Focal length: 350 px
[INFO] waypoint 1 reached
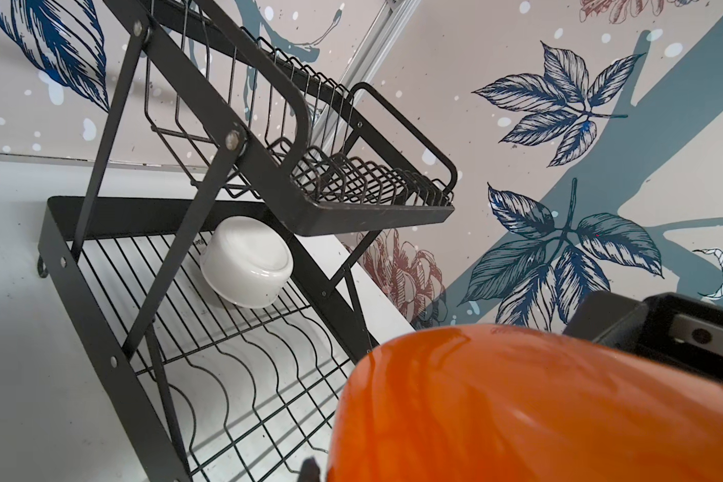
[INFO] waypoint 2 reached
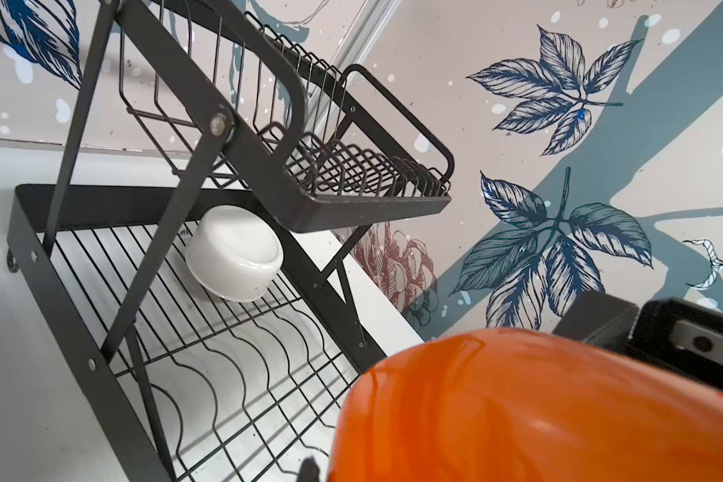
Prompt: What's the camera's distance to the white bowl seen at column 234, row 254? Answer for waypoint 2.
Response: approximately 37.1 centimeters

